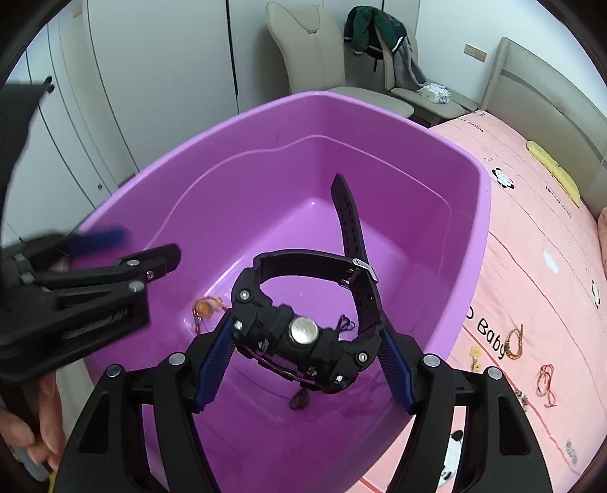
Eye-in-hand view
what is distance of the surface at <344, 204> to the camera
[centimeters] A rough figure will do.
15 cm
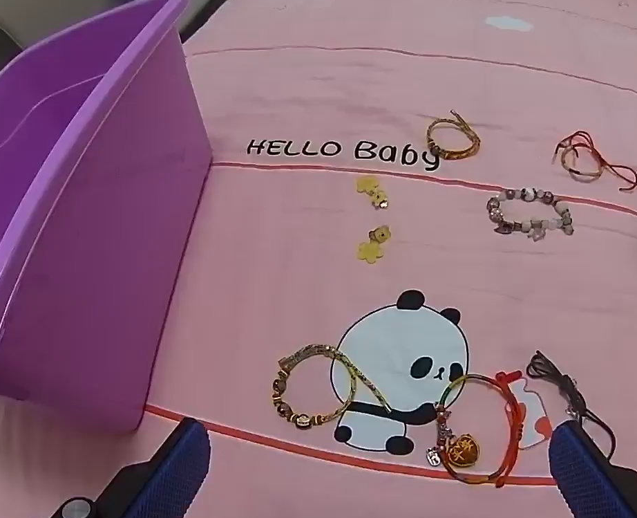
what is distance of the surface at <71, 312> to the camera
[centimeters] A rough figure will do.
22 cm
